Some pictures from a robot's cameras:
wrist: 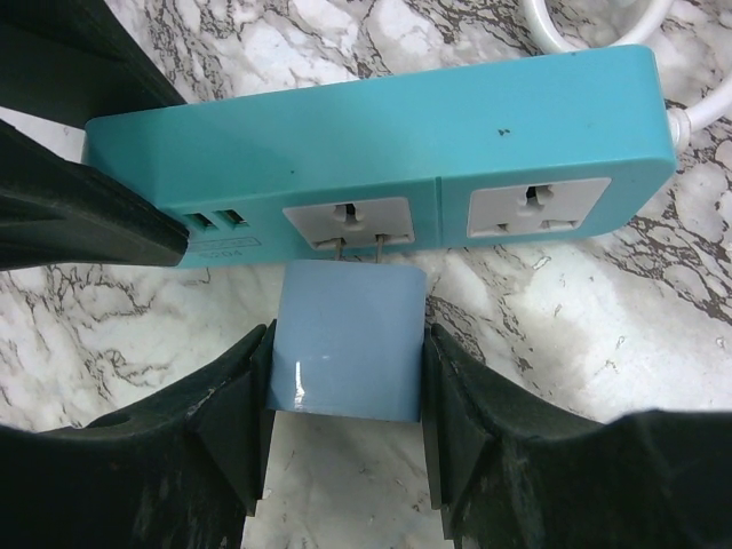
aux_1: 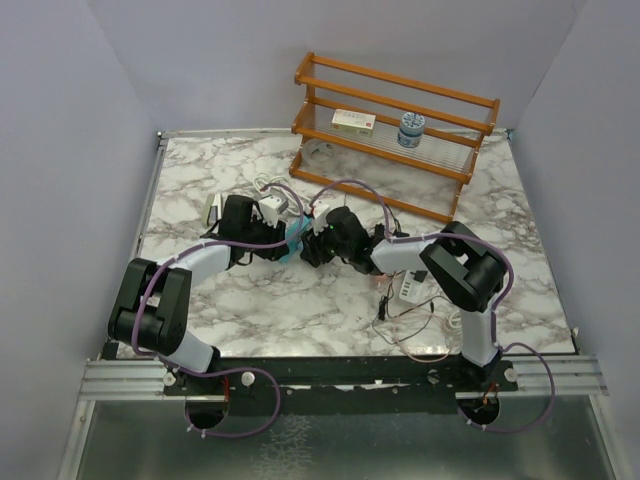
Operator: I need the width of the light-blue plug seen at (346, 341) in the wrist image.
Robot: 3.9 cm
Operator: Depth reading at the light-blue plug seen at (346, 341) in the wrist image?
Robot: 11.7 cm
